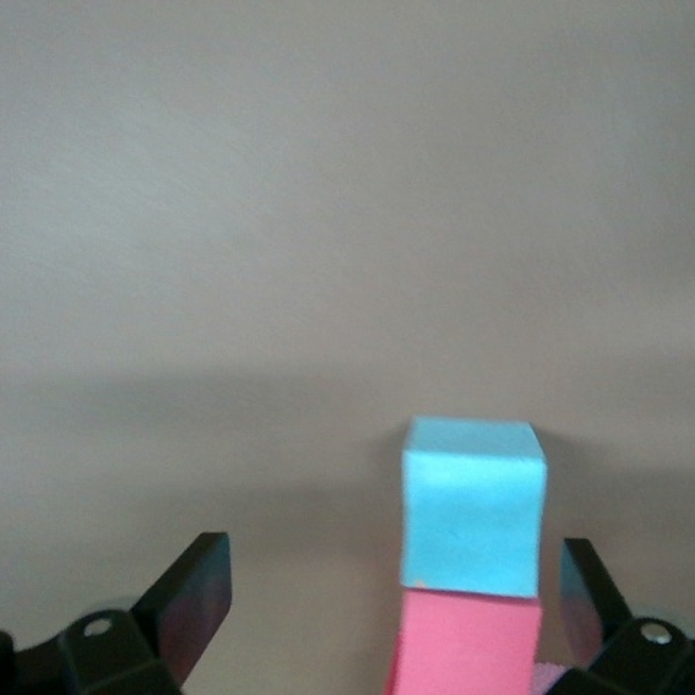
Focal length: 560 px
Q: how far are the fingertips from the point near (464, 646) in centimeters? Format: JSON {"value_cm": 10.5}
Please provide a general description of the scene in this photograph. Two black gripper fingers extend into the lower part of the view, one on each side. Between them are brightly coloured blocks, including a light blue one and a pink one, near the bottom of the picture. The background is a plain greyish surface with soft shadows.
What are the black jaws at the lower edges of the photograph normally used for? They are normally used for grasping and holding objects.
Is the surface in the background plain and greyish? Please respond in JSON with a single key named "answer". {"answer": "yes"}
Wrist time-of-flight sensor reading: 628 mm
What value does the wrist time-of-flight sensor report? 628 mm
